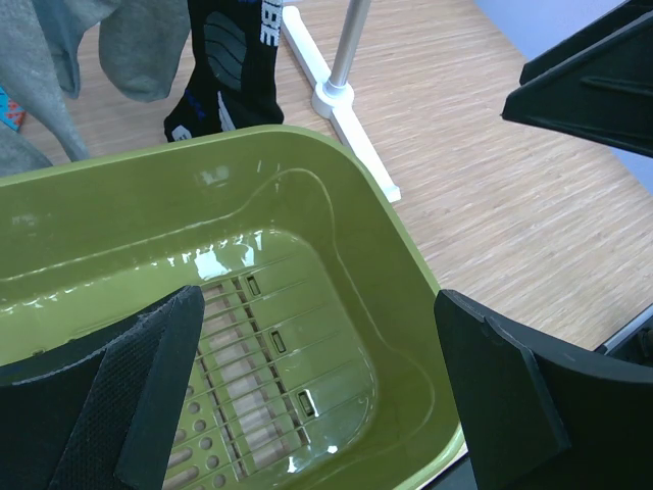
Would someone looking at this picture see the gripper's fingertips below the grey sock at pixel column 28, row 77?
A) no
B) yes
B
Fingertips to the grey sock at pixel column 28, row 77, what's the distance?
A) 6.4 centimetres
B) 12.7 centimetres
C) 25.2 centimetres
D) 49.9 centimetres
C
